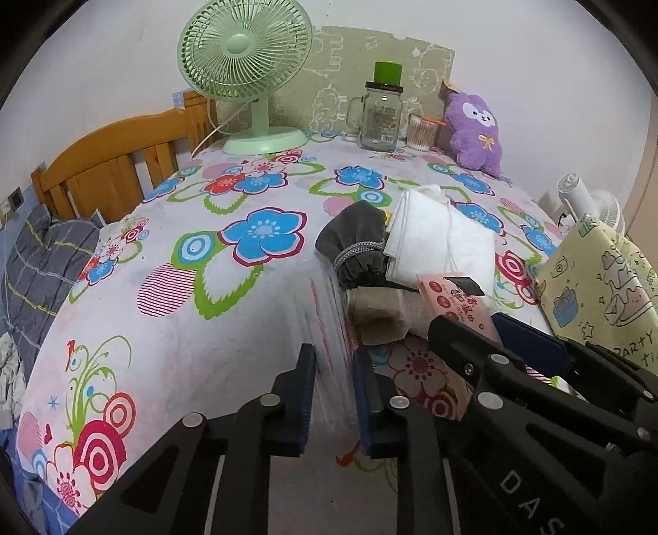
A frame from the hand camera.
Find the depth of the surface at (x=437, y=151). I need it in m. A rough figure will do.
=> 0.50 m.
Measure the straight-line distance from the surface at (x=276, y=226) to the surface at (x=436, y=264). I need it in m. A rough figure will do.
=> 0.15 m.
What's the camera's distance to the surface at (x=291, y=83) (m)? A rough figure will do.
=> 0.43 m.
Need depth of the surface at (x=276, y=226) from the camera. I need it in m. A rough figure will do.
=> 0.24 m.
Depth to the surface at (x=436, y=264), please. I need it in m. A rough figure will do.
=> 0.15 m.
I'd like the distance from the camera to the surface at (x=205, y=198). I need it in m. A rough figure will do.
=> 0.27 m.
